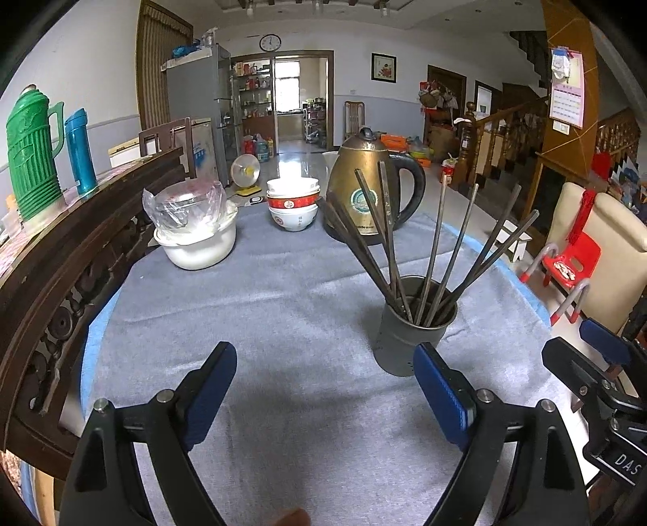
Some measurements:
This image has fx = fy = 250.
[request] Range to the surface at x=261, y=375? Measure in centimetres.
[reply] 28.5 cm.
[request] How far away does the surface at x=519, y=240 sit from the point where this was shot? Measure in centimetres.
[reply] 143.0 cm.
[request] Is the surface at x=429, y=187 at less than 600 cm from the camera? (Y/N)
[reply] Y.
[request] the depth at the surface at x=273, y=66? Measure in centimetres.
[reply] 311.0 cm.
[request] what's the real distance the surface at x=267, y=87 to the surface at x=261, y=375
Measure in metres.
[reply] 4.755 m.
